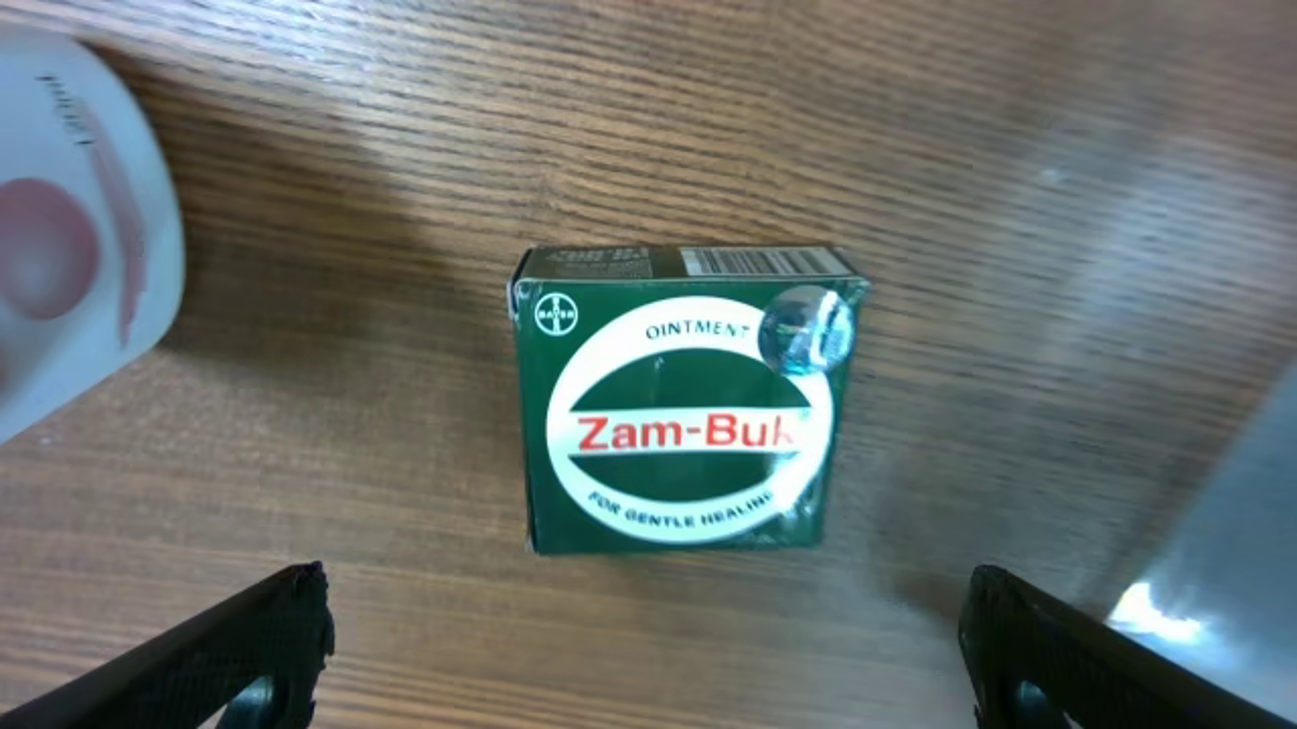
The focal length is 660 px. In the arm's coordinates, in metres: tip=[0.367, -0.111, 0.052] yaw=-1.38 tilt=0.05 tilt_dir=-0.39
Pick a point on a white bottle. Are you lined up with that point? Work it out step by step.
White bottle: at (92, 239)
Where the gripper would land: (641, 454)
Gap right in the picture ≈ -0.096 m
Gap up in the picture ≈ 0.043 m
Picture right, in the arm's axes = (cos(yaw), sin(yaw)) = (cos(-1.38), sin(-1.38)) = (0.190, -0.982)
Picture up, in the arm's axes = (-sin(yaw), cos(yaw)) = (0.982, 0.190)
Move = gap right × picture right + gap up × picture up = -0.096 × (0.190, -0.982) + 0.043 × (0.982, 0.190) = (0.024, 0.102) m
New position = tip + move = (0.367, -0.111) + (0.024, 0.102) = (0.391, -0.009) m
Length of the move = √(0.024² + 0.102²) = 0.105 m
Lined up (within 0.02 m)? 0.105 ≥ 0.02, so no
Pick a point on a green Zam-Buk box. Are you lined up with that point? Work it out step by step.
Green Zam-Buk box: at (685, 343)
Where the gripper would land: (641, 454)
Gap right in the picture ≈ 0.008 m
Gap up in the picture ≈ 0.024 m
Picture right, in the arm's axes = (cos(yaw), sin(yaw)) = (cos(-1.38), sin(-1.38)) = (0.190, -0.982)
Picture up, in the arm's axes = (-sin(yaw), cos(yaw)) = (0.982, 0.190)
Move = gap right × picture right + gap up × picture up = 0.008 × (0.190, -0.982) + 0.024 × (0.982, 0.190) = (0.025, -0.003) m
New position = tip + move = (0.367, -0.111) + (0.025, -0.003) = (0.392, -0.114) m
Length of the move = √(0.025² + (-0.003)²) = 0.025 m
Lined up (within 0.02 m)? 0.025 ≥ 0.02, so no
